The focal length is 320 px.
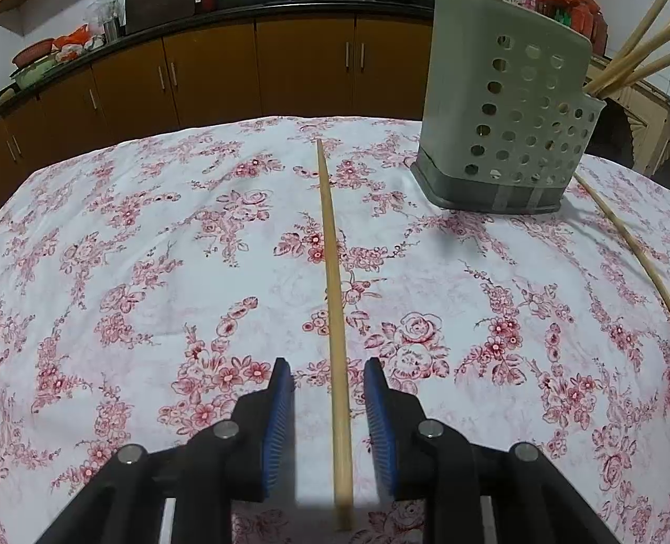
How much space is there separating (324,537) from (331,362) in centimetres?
7.3

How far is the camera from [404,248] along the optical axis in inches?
7.09

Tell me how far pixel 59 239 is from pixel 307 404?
233 millimetres

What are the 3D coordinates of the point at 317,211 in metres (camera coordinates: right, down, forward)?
(-0.011, -0.038, 0.200)

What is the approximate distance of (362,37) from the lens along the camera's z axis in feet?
3.314

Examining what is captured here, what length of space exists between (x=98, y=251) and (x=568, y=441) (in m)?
0.291

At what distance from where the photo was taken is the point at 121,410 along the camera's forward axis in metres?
0.109

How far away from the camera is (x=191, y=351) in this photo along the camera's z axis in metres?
0.132

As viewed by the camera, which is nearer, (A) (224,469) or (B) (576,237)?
(A) (224,469)

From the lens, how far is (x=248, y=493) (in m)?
0.059

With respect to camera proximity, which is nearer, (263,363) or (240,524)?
(240,524)

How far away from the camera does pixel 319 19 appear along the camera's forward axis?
945 millimetres

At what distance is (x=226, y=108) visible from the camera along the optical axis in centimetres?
118.8

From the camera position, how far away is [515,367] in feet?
0.425

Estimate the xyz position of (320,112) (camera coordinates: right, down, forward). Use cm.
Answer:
(-5.6, -68.0, 125.3)

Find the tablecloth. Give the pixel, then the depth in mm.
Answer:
(118,264), 168 mm

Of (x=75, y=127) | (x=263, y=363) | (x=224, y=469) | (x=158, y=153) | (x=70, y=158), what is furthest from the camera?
(x=70, y=158)

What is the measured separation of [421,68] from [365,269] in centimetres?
131.3

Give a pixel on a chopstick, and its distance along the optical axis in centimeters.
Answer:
[332,285], 16.0 centimeters
